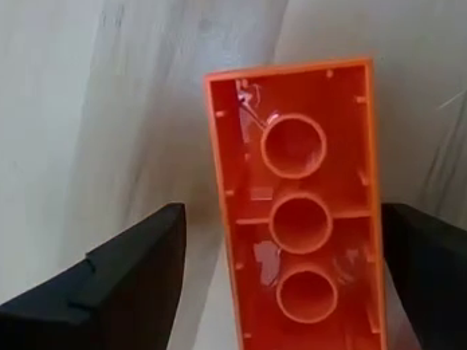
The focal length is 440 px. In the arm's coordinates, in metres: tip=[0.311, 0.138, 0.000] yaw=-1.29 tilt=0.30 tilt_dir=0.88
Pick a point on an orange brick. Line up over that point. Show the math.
Orange brick: pixel (301, 215)
Where the gripper would land: (284, 224)
Error right in the image ≈ 0.005 m
Error up in the image ≈ 0.008 m
Image right, in the arm's axes = (cos(yaw), sin(yaw)) = (cos(-1.29), sin(-1.29)) = (0.277, -0.961)
Image up, in the arm's axes = (-sin(yaw), cos(yaw)) = (0.961, 0.277)
Move = error right × image right + error up × image up = 0.005 × (0.277, -0.961) + 0.008 × (0.961, 0.277) = (0.009, -0.003) m
Target = tip + move = (0.311, 0.138) + (0.009, -0.003) = (0.320, 0.135) m
Distance to move = √(0.009² + (-0.003)²) = 0.009 m
Lined up to begin with (within 0.02 m)? 0.009 < 0.02, so yes
